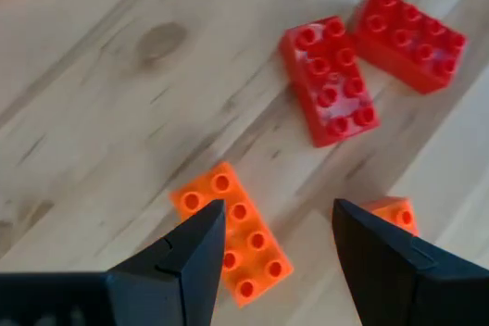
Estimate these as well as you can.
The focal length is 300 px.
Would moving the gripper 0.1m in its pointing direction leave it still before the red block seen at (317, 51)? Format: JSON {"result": false}
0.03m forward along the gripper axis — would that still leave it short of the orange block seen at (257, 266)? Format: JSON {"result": false}
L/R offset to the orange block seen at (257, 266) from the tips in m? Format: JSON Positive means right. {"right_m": -0.008}
